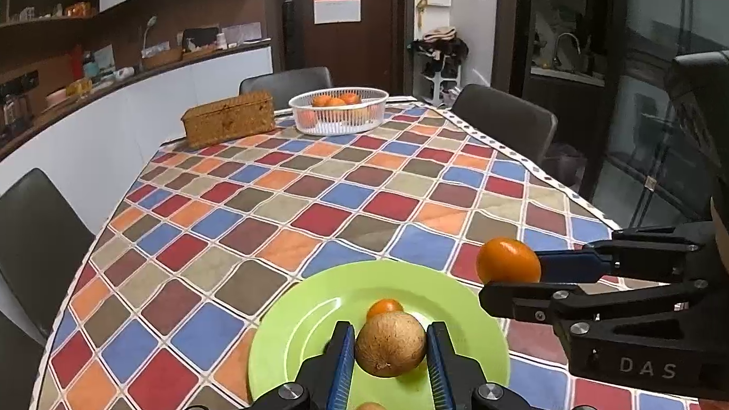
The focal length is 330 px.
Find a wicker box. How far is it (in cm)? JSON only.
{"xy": [245, 115], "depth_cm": 73.1}
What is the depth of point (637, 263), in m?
0.132
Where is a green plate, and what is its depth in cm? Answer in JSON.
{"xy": [295, 329], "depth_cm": 27.9}
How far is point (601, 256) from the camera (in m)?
0.143
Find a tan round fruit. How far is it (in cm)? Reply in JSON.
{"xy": [392, 338], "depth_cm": 11.4}
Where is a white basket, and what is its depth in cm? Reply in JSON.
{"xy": [362, 117], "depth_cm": 74.6}
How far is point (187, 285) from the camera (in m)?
0.336
